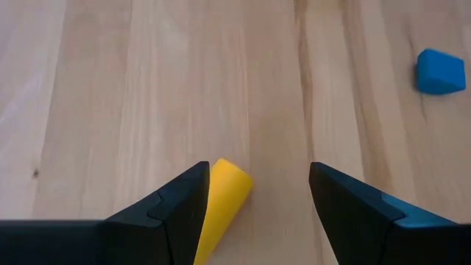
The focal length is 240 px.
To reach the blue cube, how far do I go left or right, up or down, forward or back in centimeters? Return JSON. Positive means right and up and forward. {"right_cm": 16.5, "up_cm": 4.1, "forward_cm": 11.5}
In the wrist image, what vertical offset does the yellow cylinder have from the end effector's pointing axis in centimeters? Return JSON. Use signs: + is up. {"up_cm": -2.1}
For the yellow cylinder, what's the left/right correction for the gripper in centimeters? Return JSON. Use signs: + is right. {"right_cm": -1.4}
